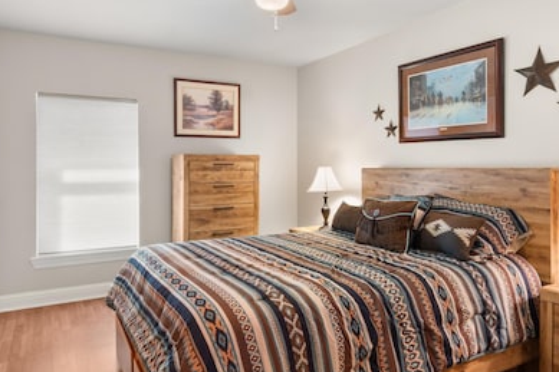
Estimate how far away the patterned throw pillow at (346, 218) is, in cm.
339.1
